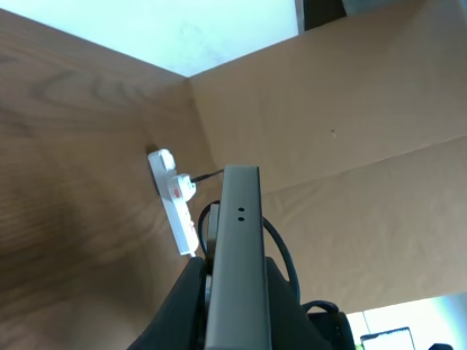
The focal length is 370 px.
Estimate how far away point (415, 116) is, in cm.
97.2
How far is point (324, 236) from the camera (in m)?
1.057
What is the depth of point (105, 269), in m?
0.479
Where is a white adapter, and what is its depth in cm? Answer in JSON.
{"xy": [177, 188], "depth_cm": 67.8}
